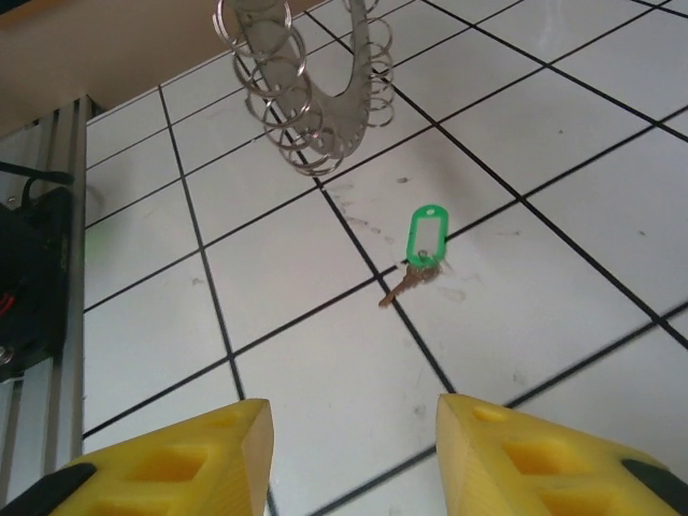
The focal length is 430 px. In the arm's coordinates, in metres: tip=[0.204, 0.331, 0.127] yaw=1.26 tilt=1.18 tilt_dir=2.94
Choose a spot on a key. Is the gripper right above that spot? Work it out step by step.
Key: at (405, 286)
Going straight down, the gripper lands at: (421, 513)
Gap right in the picture: about 0.005 m (measured parallel to the ground, though from here the point appears left of the landing spot)
Gap up in the picture: about 0.114 m
Picture right, in the arm's axes = (cos(yaw), sin(yaw)) = (cos(1.26), sin(1.26)) = (0.306, 0.952)
Picture up, in the arm's axes = (-sin(yaw), cos(yaw)) = (-0.952, 0.306)
Move = gap right * picture right + gap up * picture up = 0.005 * (0.306, 0.952) + 0.114 * (-0.952, 0.306) = (-0.107, 0.040) m
Target = tip + move = (0.204, 0.331) + (-0.107, 0.040) = (0.097, 0.371) m
Distance to move = sqrt((-0.107)^2 + 0.040^2) = 0.114 m
Lined up (within 0.02 m)? 0.114 >= 0.02, so no
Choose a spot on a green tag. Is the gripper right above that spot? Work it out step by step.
Green tag: at (427, 228)
Going straight down, the gripper lands at: (421, 513)
Gap right in the picture: about 0.023 m
Gap up in the picture: about 0.152 m
Picture right, in the arm's axes = (cos(yaw), sin(yaw)) = (cos(1.26), sin(1.26)) = (0.306, 0.952)
Picture up, in the arm's axes = (-sin(yaw), cos(yaw)) = (-0.952, 0.306)
Move = gap right * picture right + gap up * picture up = 0.023 * (0.306, 0.952) + 0.152 * (-0.952, 0.306) = (-0.138, 0.068) m
Target = tip + move = (0.204, 0.331) + (-0.138, 0.068) = (0.066, 0.399) m
Distance to move = sqrt((-0.138)^2 + 0.068^2) = 0.154 m
Lined up (within 0.02 m)? 0.154 >= 0.02, so no
